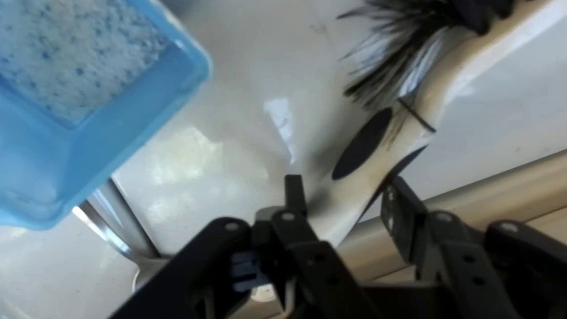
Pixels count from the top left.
- How much distance separates the camera from the blue scoop at (113, 150)?
- 4.2 in
- The metal spoon at (107, 231) is how far from the camera?
- 6.5 in
- Range to point (147, 184)?
- 6.3 in
- Would you say the white hand broom at (447, 84) is behind point (217, 203), depth-wise, from the camera's view?
- Nope
- How far does point (299, 20) lie from the point of view of this shot?
- 5.4 in
